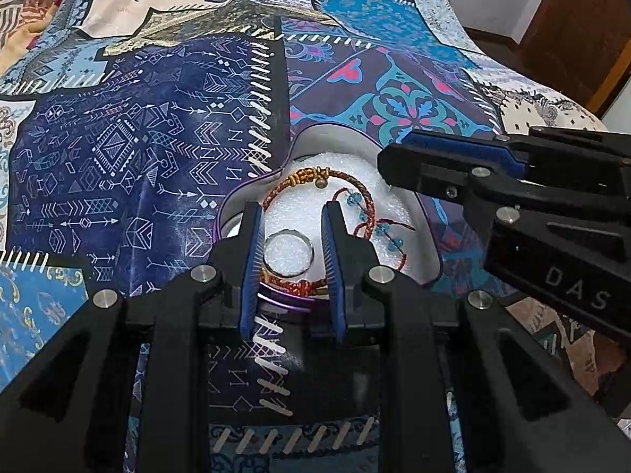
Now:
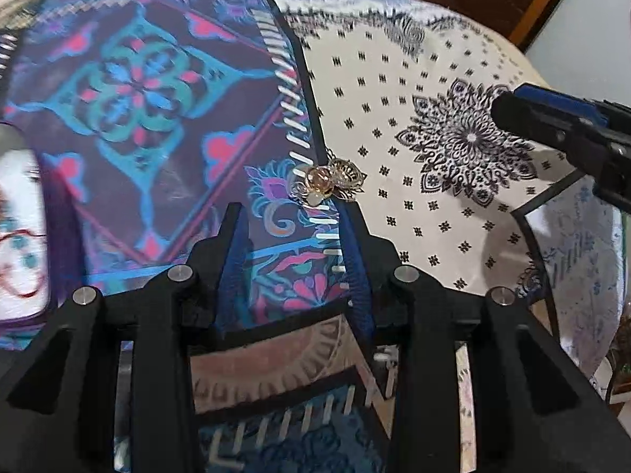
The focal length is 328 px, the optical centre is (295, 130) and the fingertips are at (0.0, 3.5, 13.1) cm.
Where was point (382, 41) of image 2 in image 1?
[535, 114]
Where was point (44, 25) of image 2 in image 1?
[300, 46]
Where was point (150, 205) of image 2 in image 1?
[442, 210]
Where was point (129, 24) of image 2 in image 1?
[390, 69]
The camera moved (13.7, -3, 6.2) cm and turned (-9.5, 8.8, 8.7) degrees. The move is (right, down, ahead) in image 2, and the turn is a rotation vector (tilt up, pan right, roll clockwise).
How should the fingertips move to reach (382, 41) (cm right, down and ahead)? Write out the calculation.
Same point in image 1: (535, 114)
Lens distortion: too large to triangulate
Depth ≈ 25.2 cm
Right of the camera ≈ 7.0 cm
Down from the camera ≈ -7.2 cm
From the fingertips = (right, down, depth) − fingertips = (7.0, -7.2, 25.2) − (0.0, 3.5, 13.1) = (7.0, -10.7, 12.1) cm
Is that point where the fingertips would close? no
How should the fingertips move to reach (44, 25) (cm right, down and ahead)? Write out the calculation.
Same point in image 1: (300, 46)
Lens distortion: too large to triangulate
Depth ≈ 18.0 cm
Right of the camera ≈ -18.5 cm
Down from the camera ≈ -7.8 cm
From the fingertips = (right, down, depth) − fingertips = (-18.5, -7.8, 18.0) − (0.0, 3.5, 13.1) = (-18.5, -11.3, 4.9) cm
Is that point where the fingertips would close? no
